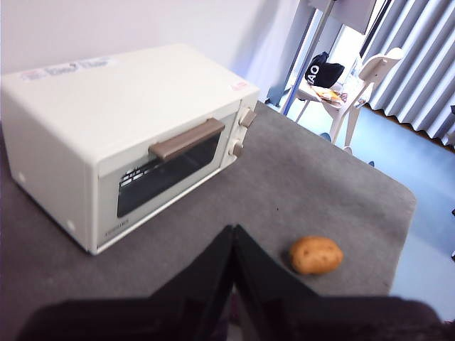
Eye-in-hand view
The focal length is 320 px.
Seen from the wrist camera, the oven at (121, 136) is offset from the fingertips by 0.136 meters to the left.
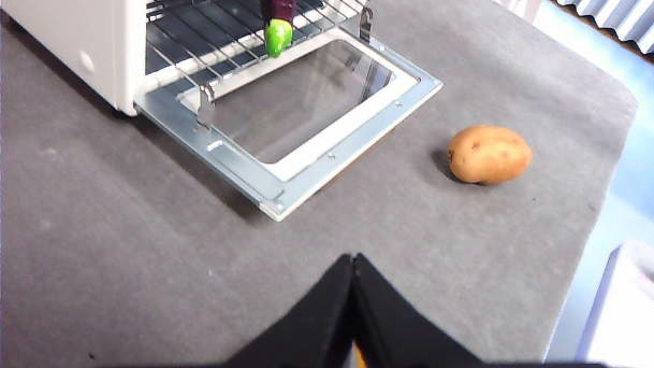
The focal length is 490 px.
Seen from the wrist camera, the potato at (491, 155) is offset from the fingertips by 0.142 meters to the right.
